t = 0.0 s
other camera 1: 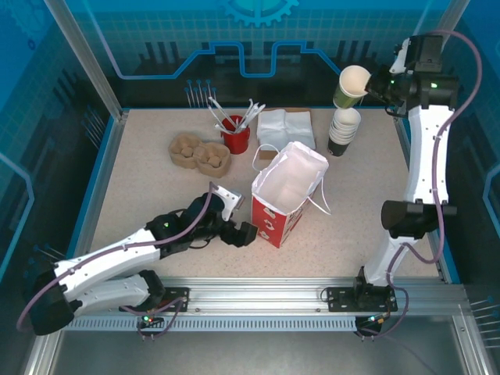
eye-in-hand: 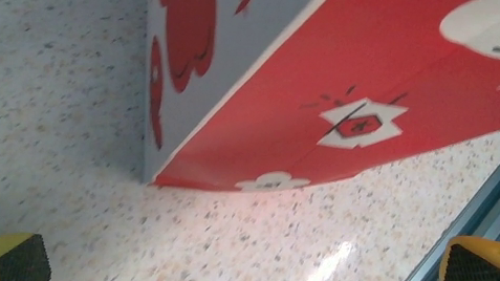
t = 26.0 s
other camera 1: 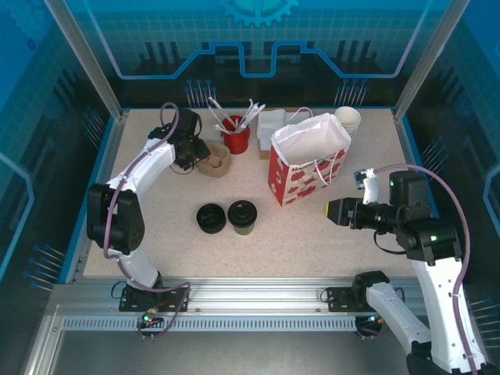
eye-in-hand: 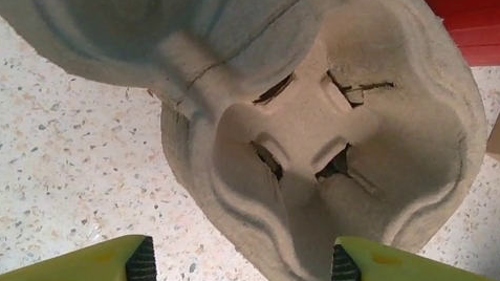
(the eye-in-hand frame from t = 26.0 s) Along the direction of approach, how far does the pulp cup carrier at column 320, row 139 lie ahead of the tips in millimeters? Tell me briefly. Around 95 mm forward.
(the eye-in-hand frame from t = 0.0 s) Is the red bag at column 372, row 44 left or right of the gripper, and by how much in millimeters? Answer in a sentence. It's 28 mm right.
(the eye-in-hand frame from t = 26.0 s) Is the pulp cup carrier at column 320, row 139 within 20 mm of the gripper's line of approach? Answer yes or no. no
